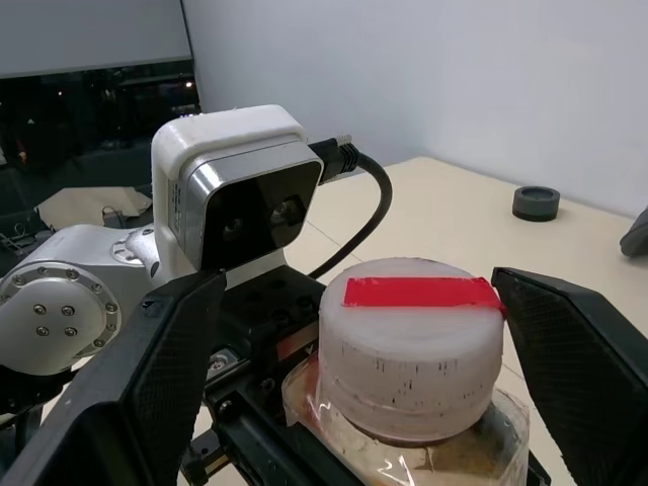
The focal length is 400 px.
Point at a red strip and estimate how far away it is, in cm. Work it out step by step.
Location: (370, 291)
Endpoints: (347, 289), (496, 295)
Size in pixels = √((496 − 347)² + (295 − 289)²) = 149 px
True size ≈ 3.5 cm
Distance = focal length × true size ÷ size in pixels = 400 × 3.5 ÷ 149 = 9.4 cm
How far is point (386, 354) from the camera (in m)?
0.08
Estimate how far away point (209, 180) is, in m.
0.10
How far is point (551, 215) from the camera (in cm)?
56.6
